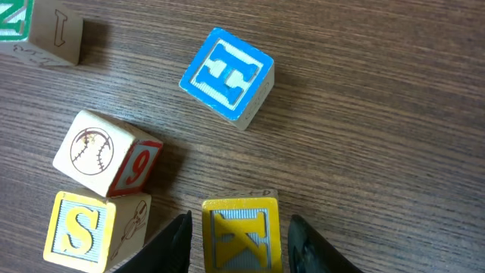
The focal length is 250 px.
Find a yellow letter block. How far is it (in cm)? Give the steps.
Pixel: (239, 212)
Opposite edges: (203, 235), (279, 230)
Apparent size = sqrt((279 - 203)^2 + (235 - 230)^2) = 76 px
True size ≈ 2.6 cm
Depth = focal length * true size / apparent size = 250 * 2.6 / 76 = 8.6 cm
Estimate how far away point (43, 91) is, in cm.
14.7
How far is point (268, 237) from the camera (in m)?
0.082
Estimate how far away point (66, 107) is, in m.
0.144
